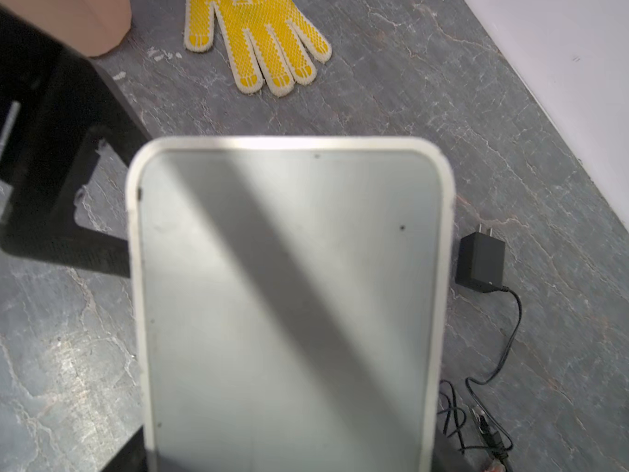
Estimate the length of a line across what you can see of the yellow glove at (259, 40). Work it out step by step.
Physical size ~ 16.6 cm
Opposite edges: (184, 40), (326, 40)
Size in the image = 326 - 184 = 142 px
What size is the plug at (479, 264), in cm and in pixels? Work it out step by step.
Physical size ~ 5.9 cm
Opposite edges: (479, 291), (481, 229)
Size in the image = sqrt((481 - 479)**2 + (291 - 229)**2) = 62 px
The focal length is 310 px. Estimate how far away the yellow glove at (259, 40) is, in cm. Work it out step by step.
Distance from the camera = focal length * physical size / size in the image = 310 * 16.6 / 142 = 36.2 cm
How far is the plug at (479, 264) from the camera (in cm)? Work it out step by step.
Distance from the camera = focal length * physical size / size in the image = 310 * 5.9 / 62 = 29.5 cm
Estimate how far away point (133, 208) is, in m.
0.067
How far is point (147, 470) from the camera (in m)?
0.073
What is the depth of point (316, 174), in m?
0.066
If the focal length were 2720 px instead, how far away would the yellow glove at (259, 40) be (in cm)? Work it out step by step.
Distance from the camera = focal length * physical size / size in the image = 2720 * 16.6 / 142 = 318.0 cm
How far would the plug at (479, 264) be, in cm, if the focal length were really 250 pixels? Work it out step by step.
Distance from the camera = focal length * physical size / size in the image = 250 * 5.9 / 62 = 23.8 cm
